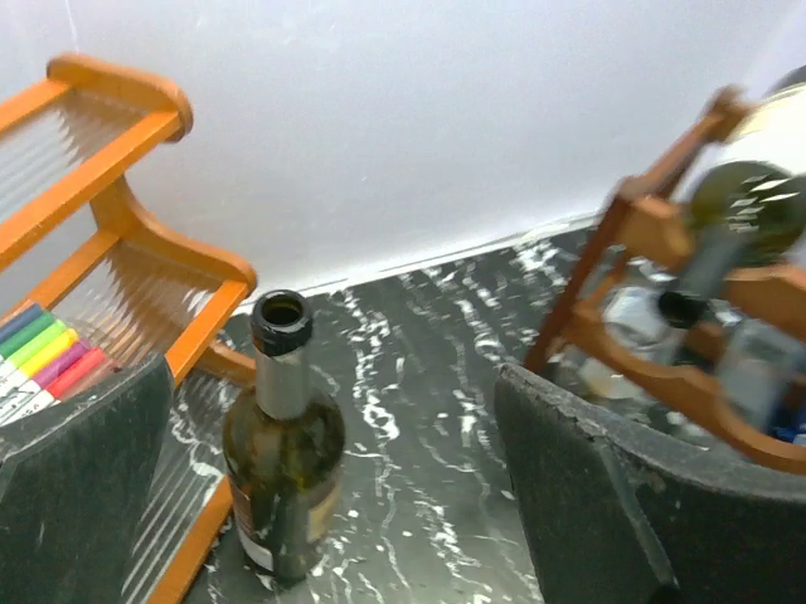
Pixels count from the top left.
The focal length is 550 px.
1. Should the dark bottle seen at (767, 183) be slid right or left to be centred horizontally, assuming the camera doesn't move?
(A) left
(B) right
A
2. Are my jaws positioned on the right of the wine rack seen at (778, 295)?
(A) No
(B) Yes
A
